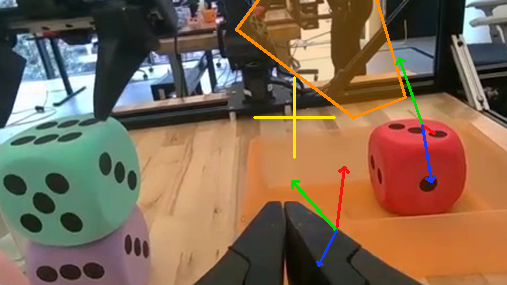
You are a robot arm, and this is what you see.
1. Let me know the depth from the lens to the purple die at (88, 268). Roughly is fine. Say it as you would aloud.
Two hundred ninety-five millimetres
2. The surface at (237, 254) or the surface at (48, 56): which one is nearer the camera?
The surface at (237, 254)
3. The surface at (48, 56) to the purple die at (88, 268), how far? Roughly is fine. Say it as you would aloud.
Four thousand nine hundred forty-two millimetres
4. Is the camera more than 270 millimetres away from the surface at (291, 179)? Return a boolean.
True
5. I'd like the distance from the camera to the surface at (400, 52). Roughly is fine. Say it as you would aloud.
Three thousand eight hundred ninety-nine millimetres
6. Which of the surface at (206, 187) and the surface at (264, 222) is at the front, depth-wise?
The surface at (264, 222)
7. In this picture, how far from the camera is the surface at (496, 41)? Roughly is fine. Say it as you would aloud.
Two thousand eighty-five millimetres
